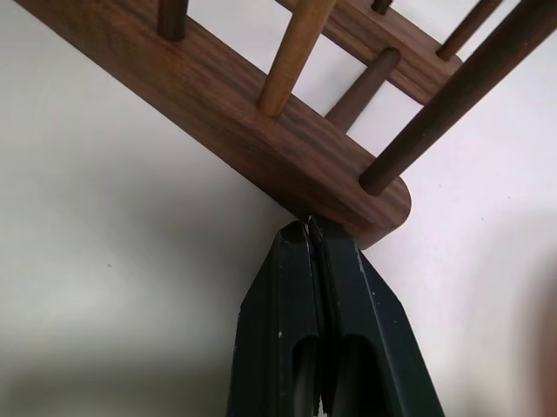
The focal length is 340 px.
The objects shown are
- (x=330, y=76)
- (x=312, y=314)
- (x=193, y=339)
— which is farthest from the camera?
(x=330, y=76)

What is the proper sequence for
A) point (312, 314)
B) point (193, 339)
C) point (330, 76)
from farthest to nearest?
point (330, 76)
point (193, 339)
point (312, 314)

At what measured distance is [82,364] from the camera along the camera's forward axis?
2.87 inches

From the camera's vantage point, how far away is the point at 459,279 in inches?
4.45

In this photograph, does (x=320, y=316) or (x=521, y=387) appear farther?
(x=521, y=387)

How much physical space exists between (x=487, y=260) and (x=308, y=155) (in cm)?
8.0

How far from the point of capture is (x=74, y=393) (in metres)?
0.070

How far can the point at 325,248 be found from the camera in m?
0.076

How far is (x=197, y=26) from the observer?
103 mm

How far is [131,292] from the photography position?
0.083 m

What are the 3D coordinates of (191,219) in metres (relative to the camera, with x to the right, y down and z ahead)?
(-0.023, 0.003, 0.096)

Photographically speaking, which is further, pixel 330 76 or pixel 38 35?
pixel 330 76

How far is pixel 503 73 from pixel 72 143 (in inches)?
4.08

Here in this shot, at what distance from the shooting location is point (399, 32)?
159 millimetres

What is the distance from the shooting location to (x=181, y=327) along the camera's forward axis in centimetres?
8.3

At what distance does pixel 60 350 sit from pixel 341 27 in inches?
6.53

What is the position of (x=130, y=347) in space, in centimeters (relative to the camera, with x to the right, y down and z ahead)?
(-3.3, 3.2, 7.7)

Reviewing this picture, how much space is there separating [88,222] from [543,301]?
5.91 inches

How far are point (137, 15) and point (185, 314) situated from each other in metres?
0.086

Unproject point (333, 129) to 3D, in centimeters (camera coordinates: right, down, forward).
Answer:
(1.7, -2.3, 9.8)

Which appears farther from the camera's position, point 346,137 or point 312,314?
point 346,137

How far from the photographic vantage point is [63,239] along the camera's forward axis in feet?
0.273
